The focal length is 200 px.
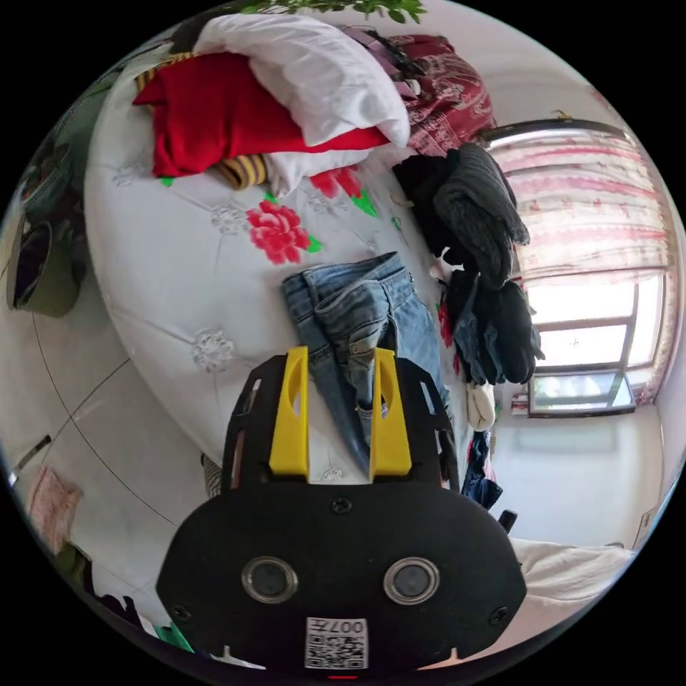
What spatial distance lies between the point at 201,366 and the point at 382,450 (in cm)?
15.0

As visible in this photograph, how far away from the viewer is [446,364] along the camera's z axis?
1.899 ft

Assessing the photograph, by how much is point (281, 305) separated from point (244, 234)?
0.084m

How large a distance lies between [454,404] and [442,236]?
55.8 cm

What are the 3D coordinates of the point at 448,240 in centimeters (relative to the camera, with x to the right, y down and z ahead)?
(29.7, -31.2, 49.0)

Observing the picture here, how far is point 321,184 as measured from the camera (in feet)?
0.826

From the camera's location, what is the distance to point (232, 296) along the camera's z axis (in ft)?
0.523

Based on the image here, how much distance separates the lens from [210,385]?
143 millimetres

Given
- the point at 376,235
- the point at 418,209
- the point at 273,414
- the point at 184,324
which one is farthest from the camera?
the point at 418,209

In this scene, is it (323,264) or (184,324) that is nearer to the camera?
(184,324)

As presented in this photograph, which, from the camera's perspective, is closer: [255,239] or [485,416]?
[255,239]

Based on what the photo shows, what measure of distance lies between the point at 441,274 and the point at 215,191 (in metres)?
0.676

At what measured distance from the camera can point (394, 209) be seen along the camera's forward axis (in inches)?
16.29

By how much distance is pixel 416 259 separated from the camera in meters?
0.469

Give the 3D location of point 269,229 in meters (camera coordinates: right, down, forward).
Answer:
(-0.084, -0.132, 0.190)

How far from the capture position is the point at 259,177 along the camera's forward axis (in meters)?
0.163

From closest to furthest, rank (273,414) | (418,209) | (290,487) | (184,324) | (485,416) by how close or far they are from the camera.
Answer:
(290,487) → (273,414) → (184,324) → (418,209) → (485,416)

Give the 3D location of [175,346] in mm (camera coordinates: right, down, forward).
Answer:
(-134, -1, 125)

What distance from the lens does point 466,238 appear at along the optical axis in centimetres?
43.1

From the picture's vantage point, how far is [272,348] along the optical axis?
18.5cm

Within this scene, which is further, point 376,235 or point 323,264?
point 376,235

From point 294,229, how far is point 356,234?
0.127 m

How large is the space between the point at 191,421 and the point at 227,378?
0.167 feet
